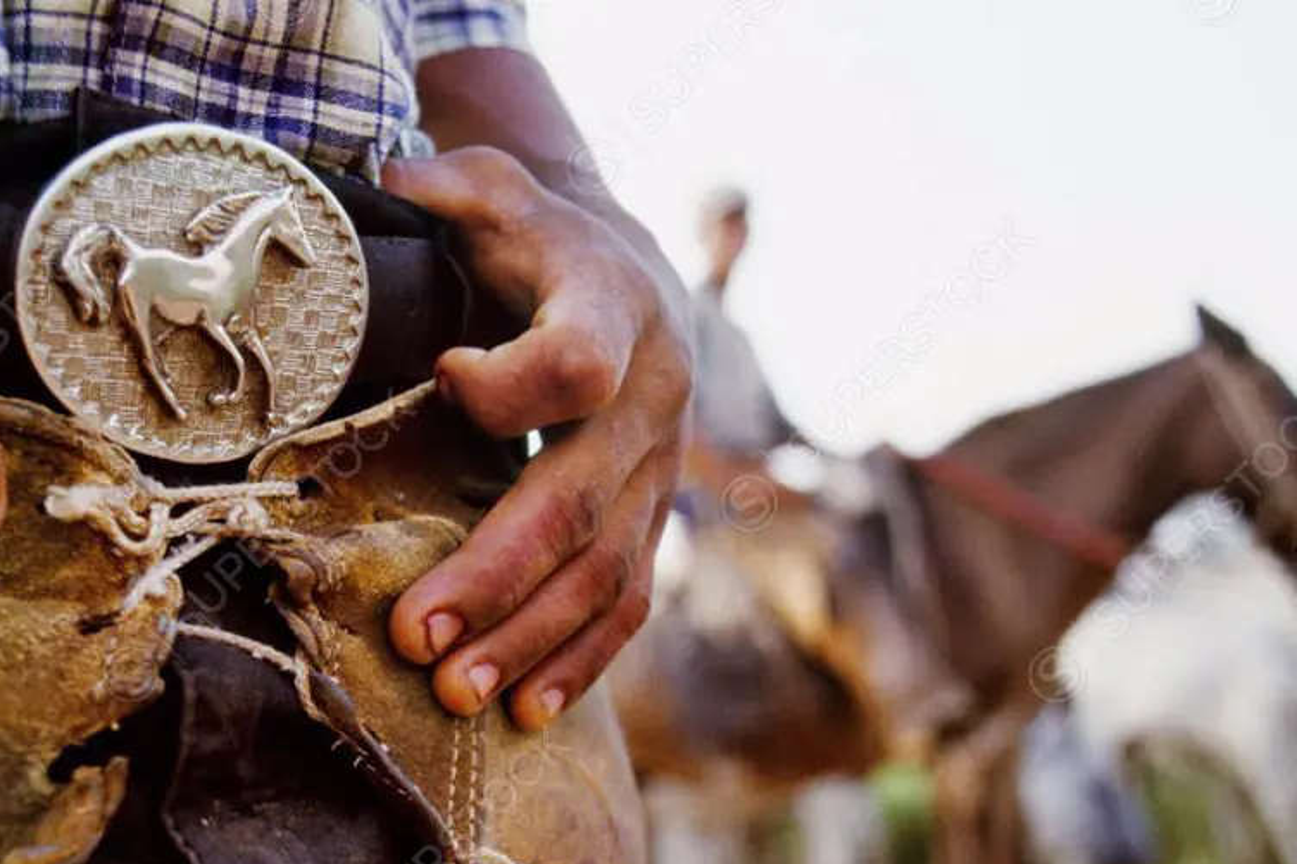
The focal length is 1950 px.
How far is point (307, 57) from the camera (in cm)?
57.4
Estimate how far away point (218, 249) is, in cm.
51.8
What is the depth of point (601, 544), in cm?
58.4
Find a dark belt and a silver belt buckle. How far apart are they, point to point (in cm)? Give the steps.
Dark belt: at (30, 156), depth ≈ 52.5 cm
Silver belt buckle: at (192, 294), depth ≈ 51.5 cm
Difference across the image ≈ 5.9 cm
Depth difference = 52.5 − 51.5 = 1.0 cm
Straight-line distance = √(difference across the image² + depth difference²) = √(5.9² + 1.0²) = 6.0 cm
